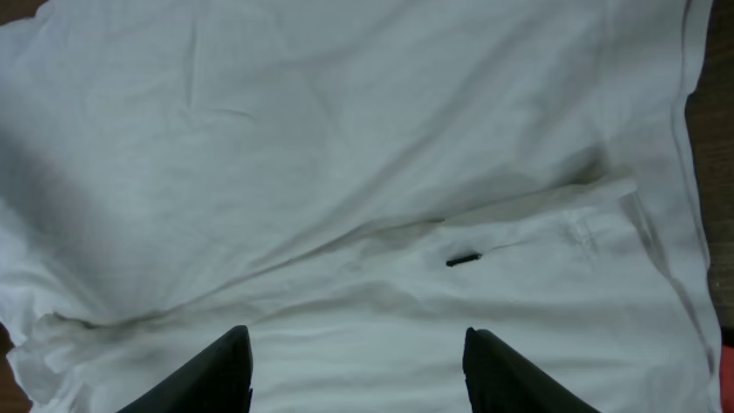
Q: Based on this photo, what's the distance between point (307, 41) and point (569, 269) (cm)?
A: around 17.9 centimetres
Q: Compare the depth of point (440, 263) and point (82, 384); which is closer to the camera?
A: point (440, 263)
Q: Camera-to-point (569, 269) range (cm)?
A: around 18.9 centimetres
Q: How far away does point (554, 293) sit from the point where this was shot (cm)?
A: around 19.5 centimetres
